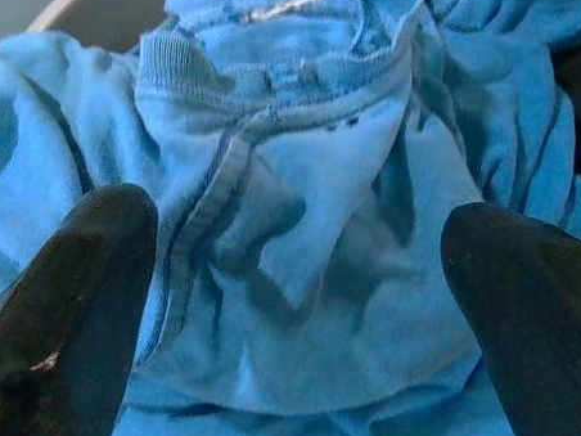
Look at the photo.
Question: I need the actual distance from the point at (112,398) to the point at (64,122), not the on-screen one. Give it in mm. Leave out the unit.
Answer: 94

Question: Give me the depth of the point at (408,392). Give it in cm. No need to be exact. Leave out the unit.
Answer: 15

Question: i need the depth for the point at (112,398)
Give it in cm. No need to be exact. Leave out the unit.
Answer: 8

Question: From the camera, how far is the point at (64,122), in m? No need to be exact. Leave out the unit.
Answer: 0.15

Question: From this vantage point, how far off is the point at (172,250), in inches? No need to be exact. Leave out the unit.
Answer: 5

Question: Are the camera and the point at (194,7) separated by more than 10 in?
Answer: No.

